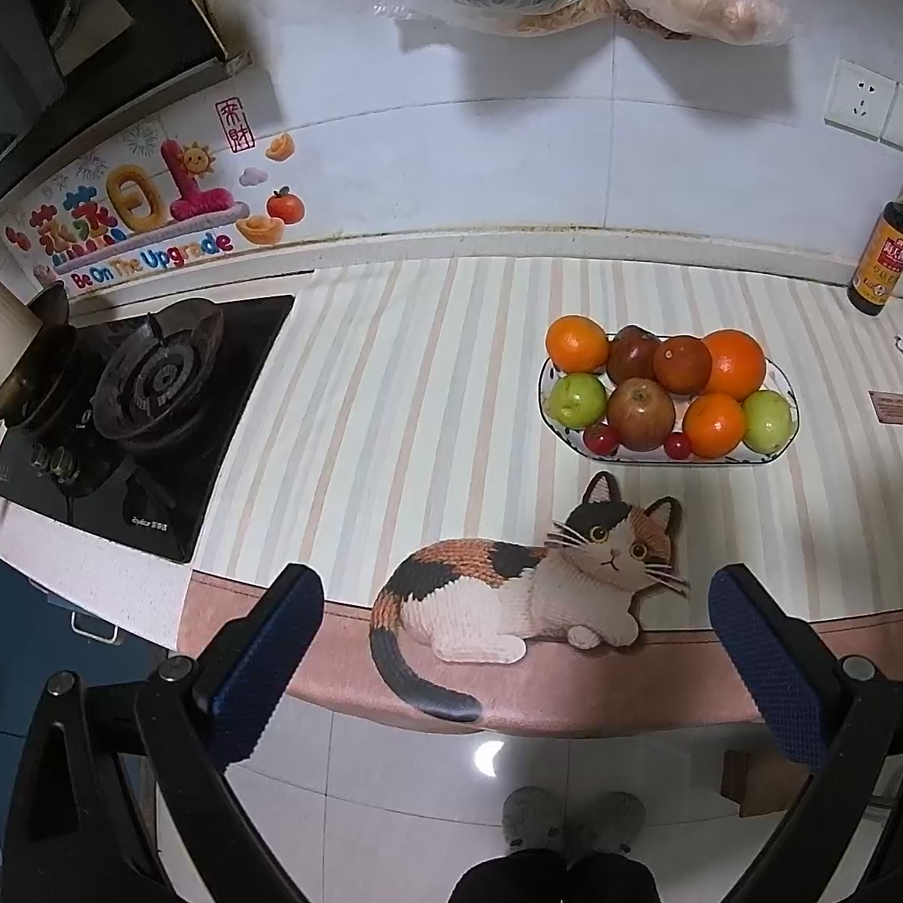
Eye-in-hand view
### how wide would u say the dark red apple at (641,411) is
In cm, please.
5.9

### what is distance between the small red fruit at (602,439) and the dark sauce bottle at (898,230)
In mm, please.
503

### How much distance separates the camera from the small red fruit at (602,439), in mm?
425

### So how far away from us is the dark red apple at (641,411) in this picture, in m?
0.409

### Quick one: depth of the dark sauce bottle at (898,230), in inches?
16.9

